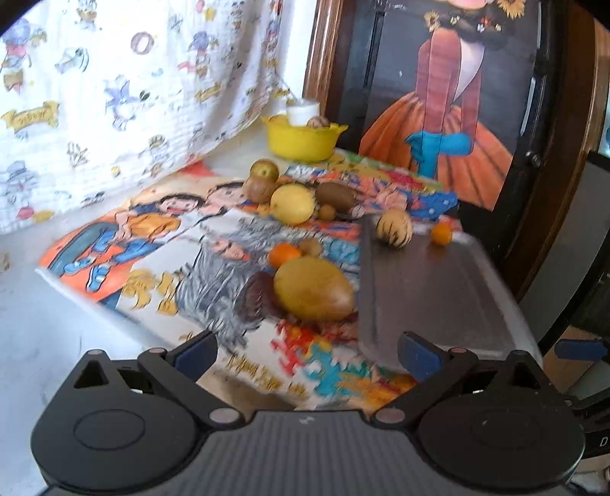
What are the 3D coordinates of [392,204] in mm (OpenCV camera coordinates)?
(161, -115, 510)

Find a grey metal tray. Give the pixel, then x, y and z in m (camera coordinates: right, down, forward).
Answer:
[431, 290], at (0.144, 0.030, 0.306)

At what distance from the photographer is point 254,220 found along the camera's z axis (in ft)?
1.22

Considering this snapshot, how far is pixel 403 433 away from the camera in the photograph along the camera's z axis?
0.171ft

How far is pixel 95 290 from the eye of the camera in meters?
0.21

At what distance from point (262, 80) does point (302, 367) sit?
2.058ft

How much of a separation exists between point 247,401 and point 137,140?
33.7cm

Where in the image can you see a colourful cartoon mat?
(153, 244)

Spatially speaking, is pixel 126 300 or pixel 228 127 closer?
pixel 126 300

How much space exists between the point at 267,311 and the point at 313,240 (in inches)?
4.64

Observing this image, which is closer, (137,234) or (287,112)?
(137,234)

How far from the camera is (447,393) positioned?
67mm

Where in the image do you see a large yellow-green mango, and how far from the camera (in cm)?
(313, 288), 21.8 cm

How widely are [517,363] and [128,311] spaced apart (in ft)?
0.78

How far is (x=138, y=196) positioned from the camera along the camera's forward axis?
0.38 meters

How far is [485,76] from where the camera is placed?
681mm

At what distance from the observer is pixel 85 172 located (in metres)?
0.24

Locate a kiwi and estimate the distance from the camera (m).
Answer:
(336, 195), 0.421 m

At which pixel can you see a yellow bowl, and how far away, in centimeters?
[301,141], 60.2 centimeters

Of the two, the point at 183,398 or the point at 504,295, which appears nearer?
the point at 183,398

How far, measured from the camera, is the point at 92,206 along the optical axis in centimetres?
29.1

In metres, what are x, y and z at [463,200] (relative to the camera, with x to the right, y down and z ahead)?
(0.605, -0.250, 0.963)

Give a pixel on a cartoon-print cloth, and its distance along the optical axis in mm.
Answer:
[114, 95], 230 mm
